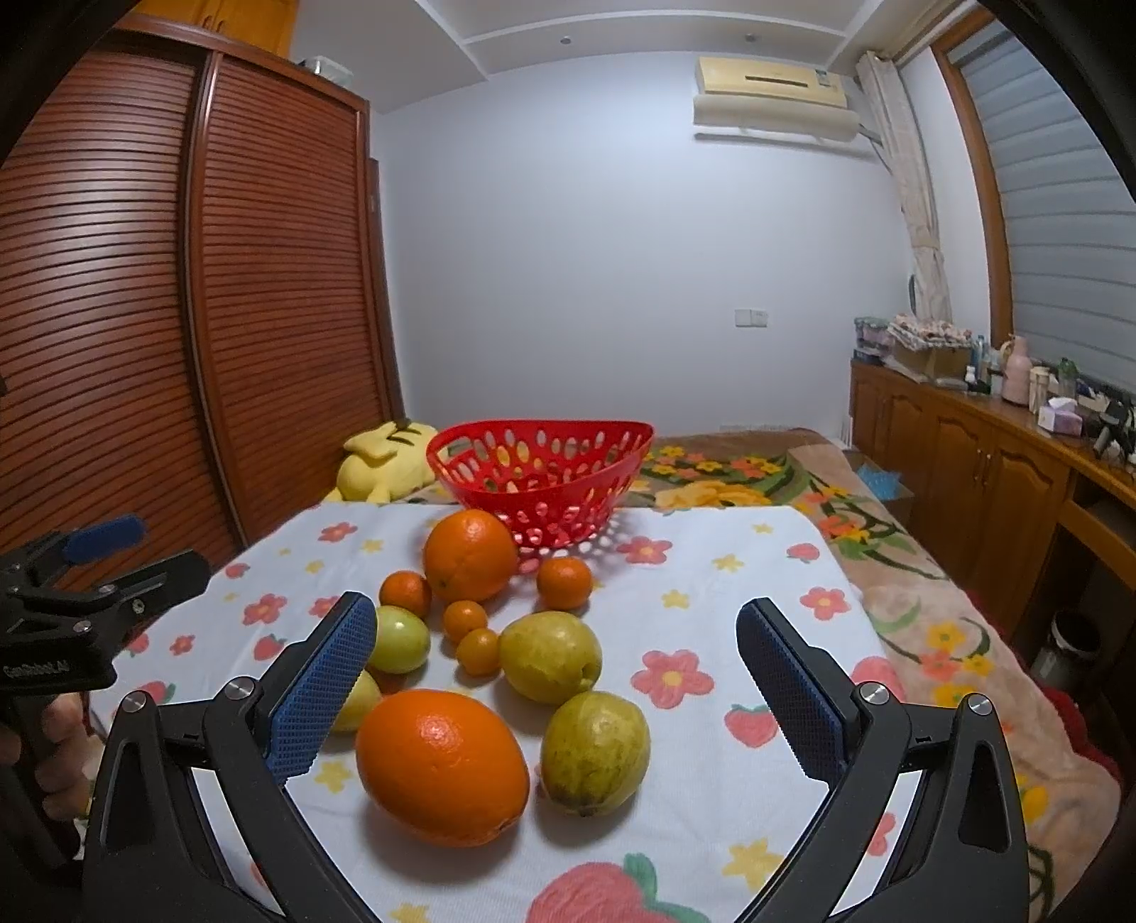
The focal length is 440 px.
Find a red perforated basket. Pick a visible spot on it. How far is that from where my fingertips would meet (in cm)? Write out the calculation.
Where the fingertips would meet: at (560, 591), depth ≈ 12.9 cm
Red perforated basket: at (550, 456), depth ≈ 56.5 cm
Ahead = object depth - fingertip depth = 56.5 - 12.9 = 43.6 cm
Right of the fingertips ≈ -0.9 cm
Down from the fingertips ≈ -5.4 cm
Total distance = sqrt(ahead^2 + right^2 + down^2) = sqrt(43.6^2 + (-0.9)^2 + (-5.4)^2) = 43.9 cm
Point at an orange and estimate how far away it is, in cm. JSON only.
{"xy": [439, 761], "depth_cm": 14.6}
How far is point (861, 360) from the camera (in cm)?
178.8
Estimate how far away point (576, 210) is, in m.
1.923
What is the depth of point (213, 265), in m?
0.657
